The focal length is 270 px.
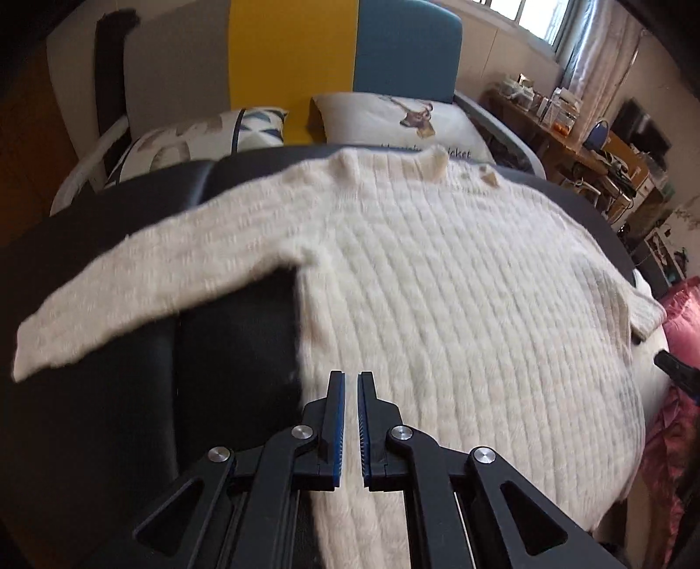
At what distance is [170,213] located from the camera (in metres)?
0.259

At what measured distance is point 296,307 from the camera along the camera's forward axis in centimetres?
21.0

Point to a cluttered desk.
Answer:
[571, 144]

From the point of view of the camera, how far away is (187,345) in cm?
19.2

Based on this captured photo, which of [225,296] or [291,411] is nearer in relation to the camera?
[291,411]

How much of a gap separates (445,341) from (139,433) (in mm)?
250

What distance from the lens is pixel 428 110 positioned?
0.614 meters

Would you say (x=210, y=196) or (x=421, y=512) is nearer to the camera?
(x=421, y=512)

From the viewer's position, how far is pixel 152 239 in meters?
0.222

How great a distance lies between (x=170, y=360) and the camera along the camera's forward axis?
184mm

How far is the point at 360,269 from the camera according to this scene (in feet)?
0.667

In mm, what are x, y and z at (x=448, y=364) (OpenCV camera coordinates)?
(66, 38, 167)

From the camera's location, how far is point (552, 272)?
0.791 feet

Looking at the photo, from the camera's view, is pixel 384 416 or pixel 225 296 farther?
pixel 225 296

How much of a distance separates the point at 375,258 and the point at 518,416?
162 mm

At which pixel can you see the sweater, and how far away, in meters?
(437, 284), 0.201 meters

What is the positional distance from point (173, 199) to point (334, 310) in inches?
10.63

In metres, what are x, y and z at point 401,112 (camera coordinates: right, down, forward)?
(0.146, -0.538, 0.593)

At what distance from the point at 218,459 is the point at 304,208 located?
0.230 metres
